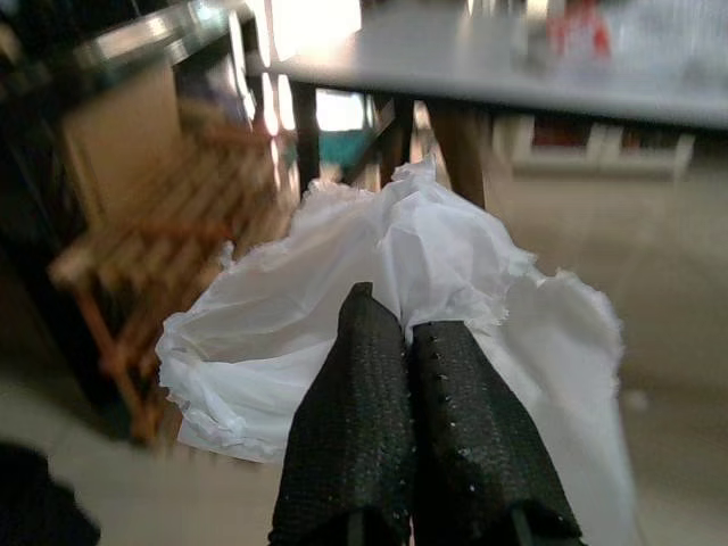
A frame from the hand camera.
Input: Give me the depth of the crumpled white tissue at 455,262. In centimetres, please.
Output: Around 10.0 centimeters.
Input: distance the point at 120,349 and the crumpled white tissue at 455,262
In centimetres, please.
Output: Around 76.5 centimeters.
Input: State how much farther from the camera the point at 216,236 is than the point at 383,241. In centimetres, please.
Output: Around 57.1 centimeters.
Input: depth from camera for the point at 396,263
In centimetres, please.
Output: Around 9.2 centimeters.
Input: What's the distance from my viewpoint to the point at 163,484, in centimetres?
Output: Around 82.8 centimeters.
